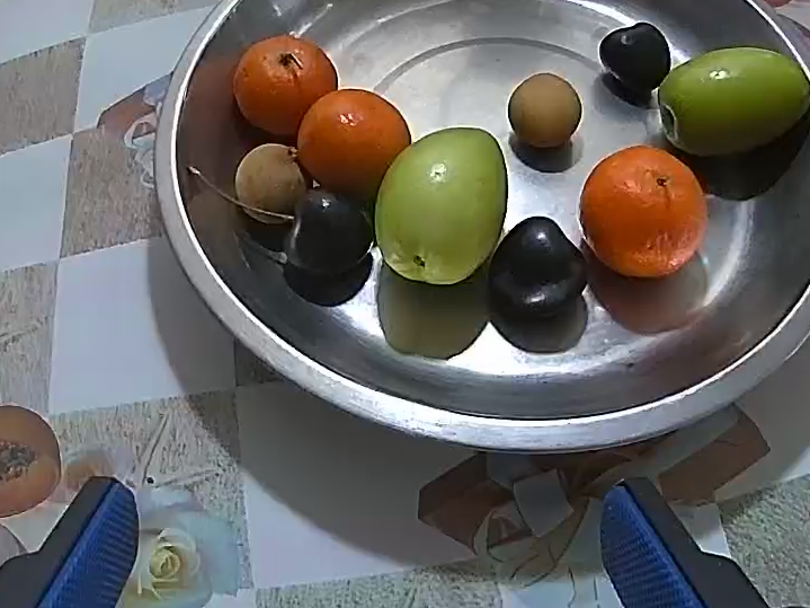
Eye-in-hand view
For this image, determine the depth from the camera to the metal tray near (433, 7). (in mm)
267 mm
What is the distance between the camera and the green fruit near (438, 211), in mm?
184 mm
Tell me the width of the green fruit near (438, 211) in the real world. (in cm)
3.6 cm
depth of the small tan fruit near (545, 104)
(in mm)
214 mm
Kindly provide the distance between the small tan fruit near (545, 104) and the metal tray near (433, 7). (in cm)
8.4 cm
